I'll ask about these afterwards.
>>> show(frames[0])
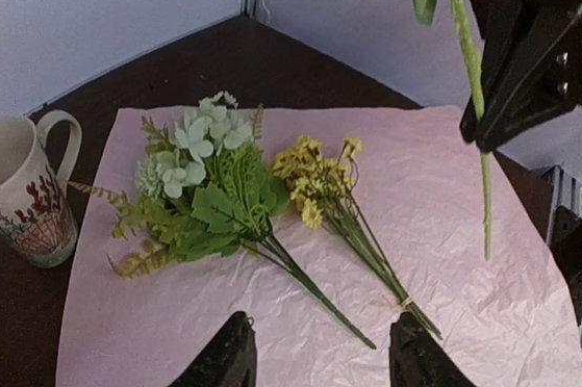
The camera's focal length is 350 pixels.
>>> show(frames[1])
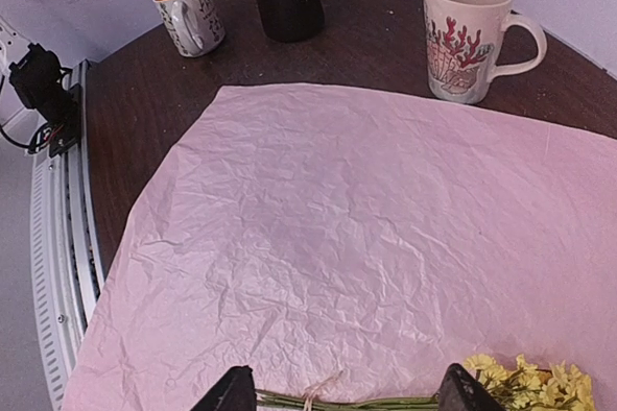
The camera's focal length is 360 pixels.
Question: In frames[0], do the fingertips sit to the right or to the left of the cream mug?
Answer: Right.

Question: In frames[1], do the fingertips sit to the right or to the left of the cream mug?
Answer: Left.

